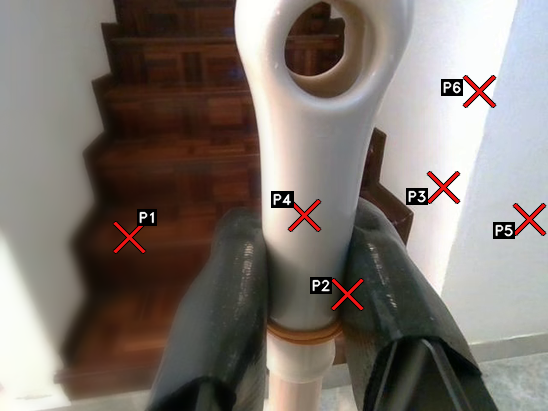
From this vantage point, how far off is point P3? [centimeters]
79.1 cm
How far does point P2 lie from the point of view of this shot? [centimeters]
7.9 cm
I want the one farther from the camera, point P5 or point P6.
Point P5
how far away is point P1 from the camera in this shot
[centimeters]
95.7 cm
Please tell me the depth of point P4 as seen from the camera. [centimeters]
7.0 cm
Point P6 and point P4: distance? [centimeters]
73.4 cm
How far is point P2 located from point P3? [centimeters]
80.1 cm
